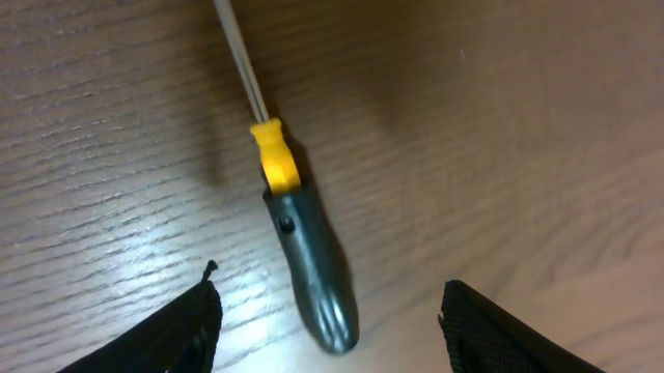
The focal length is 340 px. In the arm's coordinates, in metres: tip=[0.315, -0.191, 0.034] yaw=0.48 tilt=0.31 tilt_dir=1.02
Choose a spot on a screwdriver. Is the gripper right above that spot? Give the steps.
Screwdriver: at (312, 250)
Going straight down, the gripper lands at: (308, 262)
Gap right in the picture: about 0.001 m
Gap up in the picture: about 0.005 m
Picture right, in the arm's axes = (cos(yaw), sin(yaw)) = (cos(0.48), sin(0.48)) = (0.887, 0.462)
Picture up, in the arm's axes = (-sin(yaw), cos(yaw)) = (-0.462, 0.887)
Move = gap right * picture right + gap up * picture up = 0.001 * (0.887, 0.462) + 0.005 * (-0.462, 0.887) = (-0.001, 0.005) m
Target = tip + move = (0.315, -0.191) + (-0.001, 0.005) = (0.314, -0.186) m
Distance to move = sqrt((-0.001)^2 + 0.005^2) = 0.005 m
Lined up (within 0.02 m)? 0.005 < 0.02, so yes
